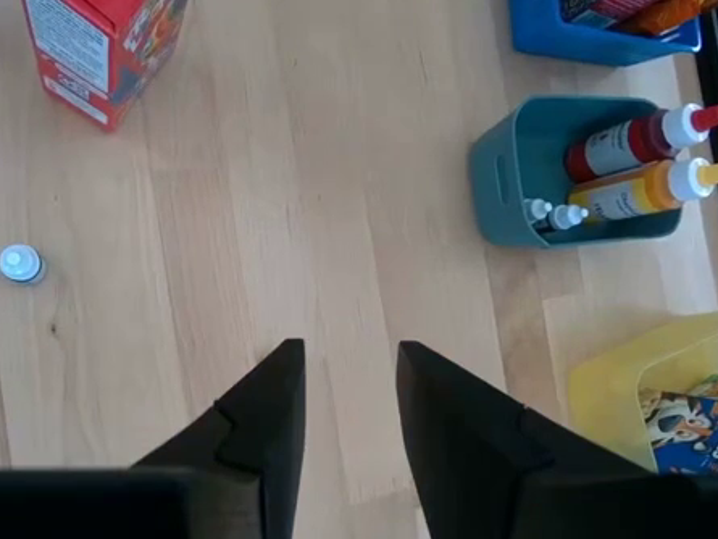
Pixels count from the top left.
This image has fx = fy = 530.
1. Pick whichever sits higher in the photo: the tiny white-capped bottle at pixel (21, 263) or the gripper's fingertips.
the tiny white-capped bottle at pixel (21, 263)
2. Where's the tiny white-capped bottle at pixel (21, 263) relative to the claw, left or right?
left
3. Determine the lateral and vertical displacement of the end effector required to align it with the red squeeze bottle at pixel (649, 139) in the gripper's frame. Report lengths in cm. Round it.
right: 23 cm and up: 2 cm
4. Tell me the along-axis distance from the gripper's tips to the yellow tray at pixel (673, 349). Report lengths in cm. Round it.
24 cm
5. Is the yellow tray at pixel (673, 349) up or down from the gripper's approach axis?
down
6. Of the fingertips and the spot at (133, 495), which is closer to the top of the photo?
the fingertips
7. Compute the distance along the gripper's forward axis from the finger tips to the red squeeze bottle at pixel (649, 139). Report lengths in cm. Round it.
28 cm
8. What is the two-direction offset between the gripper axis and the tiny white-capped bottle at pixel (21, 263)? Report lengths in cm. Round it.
left: 15 cm and down: 3 cm
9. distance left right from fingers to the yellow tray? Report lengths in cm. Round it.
right: 26 cm
